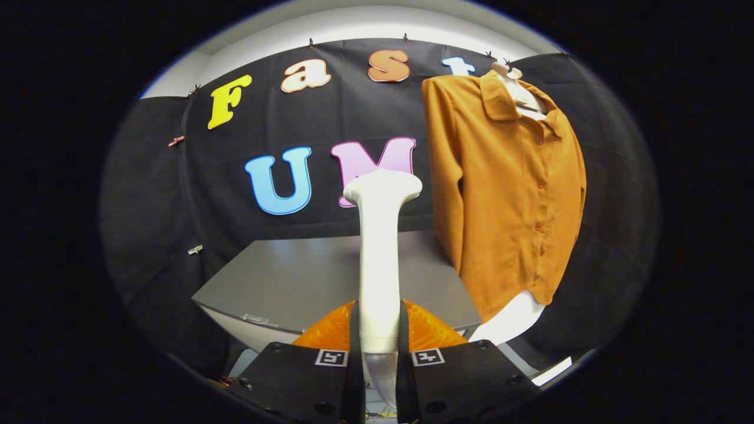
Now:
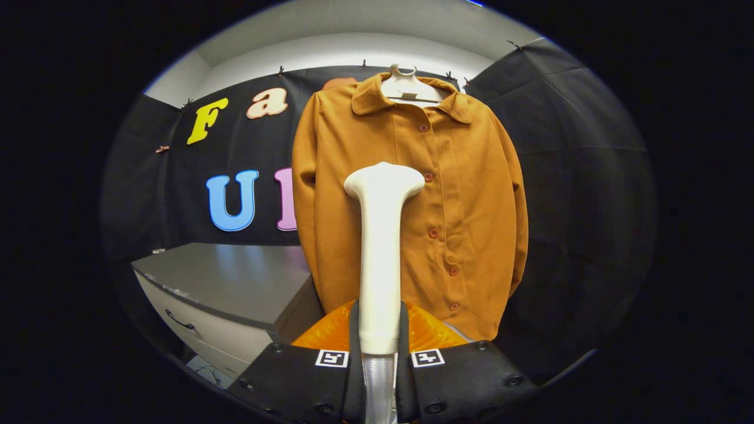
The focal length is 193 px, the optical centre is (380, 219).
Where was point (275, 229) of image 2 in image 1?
[338, 207]
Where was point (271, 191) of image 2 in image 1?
[329, 167]
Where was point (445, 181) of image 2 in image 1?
[549, 188]
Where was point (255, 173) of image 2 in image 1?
[307, 150]
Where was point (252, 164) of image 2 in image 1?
[300, 140]
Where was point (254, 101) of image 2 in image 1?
[287, 74]
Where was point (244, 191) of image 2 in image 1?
[295, 170]
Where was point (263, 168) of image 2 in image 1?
[315, 144]
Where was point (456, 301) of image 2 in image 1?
[539, 275]
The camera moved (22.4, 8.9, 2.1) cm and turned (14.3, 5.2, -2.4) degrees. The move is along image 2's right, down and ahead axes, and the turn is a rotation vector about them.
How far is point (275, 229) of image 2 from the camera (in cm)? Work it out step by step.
In image 1: (338, 207)
Lens distortion: too large to triangulate
Depth by eye ~ 81.2 cm
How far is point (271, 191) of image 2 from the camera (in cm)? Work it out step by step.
In image 1: (329, 167)
Lens distortion: too large to triangulate
Depth by eye ~ 79.4 cm
